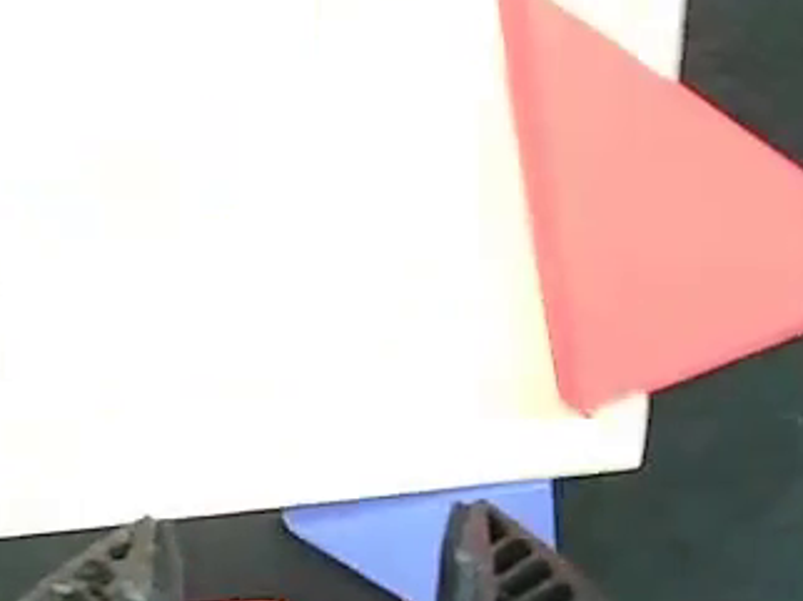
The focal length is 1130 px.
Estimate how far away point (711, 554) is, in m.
0.23
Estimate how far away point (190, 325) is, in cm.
19.2
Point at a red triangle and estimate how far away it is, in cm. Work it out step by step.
Position in the image: (682, 243)
Opposite edges: (556, 370), (730, 120)
Size in pixels = √((730 − 556)² + (370 − 120)²) = 305 px
Physical size ≈ 4.9 cm
Depth = focal length × physical size / size in pixels = 1130 × 4.9 / 305 = 18.2 cm
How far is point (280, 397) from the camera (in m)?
0.20
